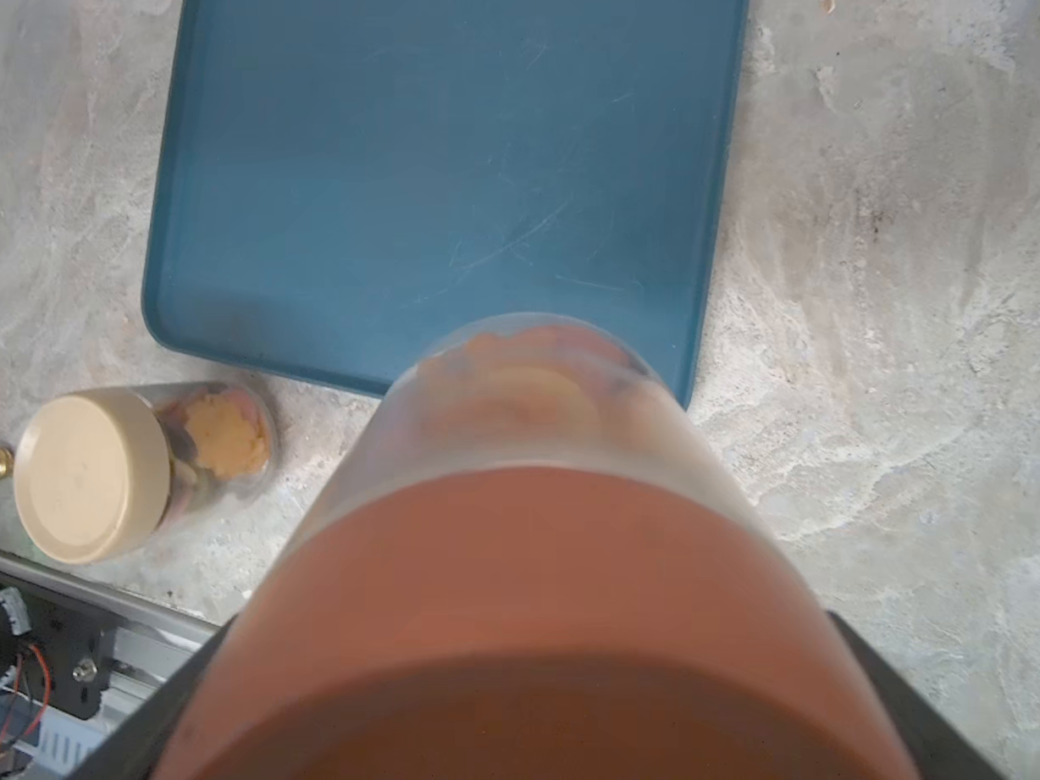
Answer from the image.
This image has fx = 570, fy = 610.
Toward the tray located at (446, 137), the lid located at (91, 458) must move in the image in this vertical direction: up.
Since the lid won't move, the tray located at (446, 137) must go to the left in the image to meet it.
